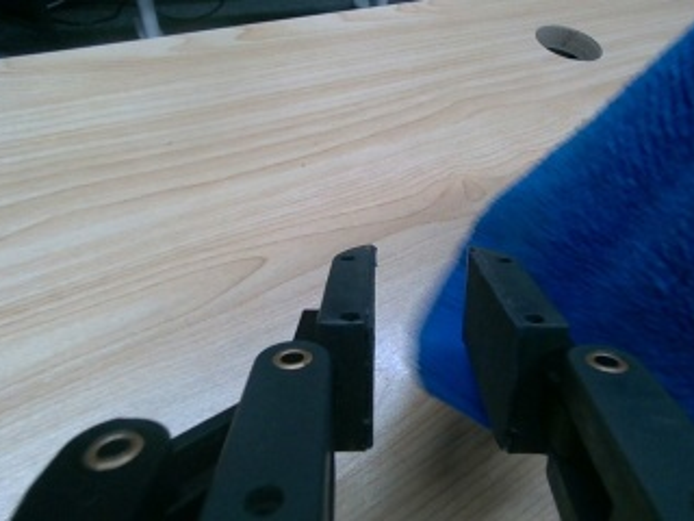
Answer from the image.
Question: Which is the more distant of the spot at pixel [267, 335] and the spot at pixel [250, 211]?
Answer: spot at pixel [250, 211]

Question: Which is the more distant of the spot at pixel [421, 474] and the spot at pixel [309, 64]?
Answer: spot at pixel [309, 64]

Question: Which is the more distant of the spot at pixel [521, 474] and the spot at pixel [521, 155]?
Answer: spot at pixel [521, 155]

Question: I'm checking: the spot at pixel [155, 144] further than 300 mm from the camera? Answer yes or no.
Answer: no

